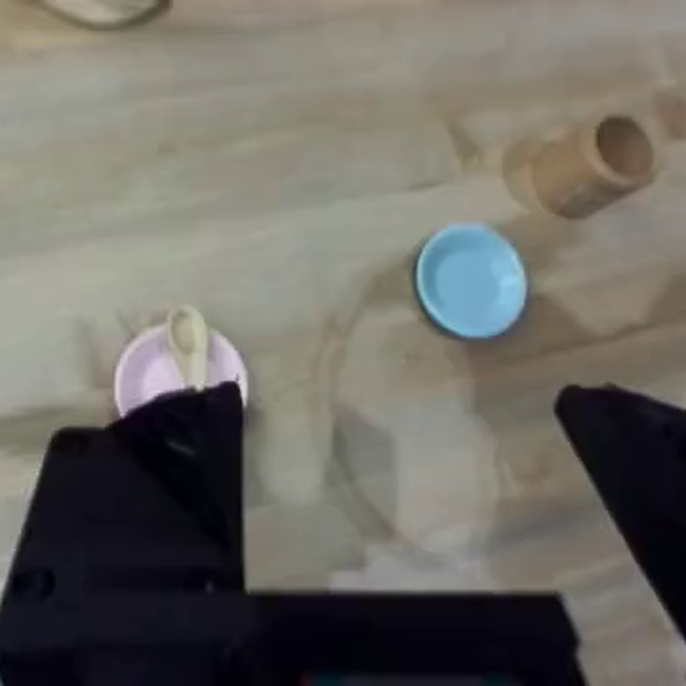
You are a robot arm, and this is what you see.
### Quick check: width of the wooden cup at pixel x=589, y=168?
5.4 centimetres.

### The blue plate at pixel x=471, y=286 — depth?
46.9 centimetres.

### Looking at this photo, what's the depth of the wooden cup at pixel x=589, y=168?
44.8 centimetres.

